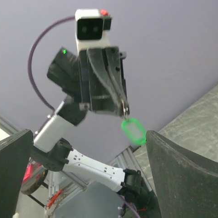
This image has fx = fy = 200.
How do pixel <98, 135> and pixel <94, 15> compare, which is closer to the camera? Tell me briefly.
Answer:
That's pixel <94, 15>.
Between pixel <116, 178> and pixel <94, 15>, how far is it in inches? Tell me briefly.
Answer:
That's roughly 19.4 inches.
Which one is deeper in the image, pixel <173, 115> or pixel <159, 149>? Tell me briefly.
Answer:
Farther: pixel <173, 115>
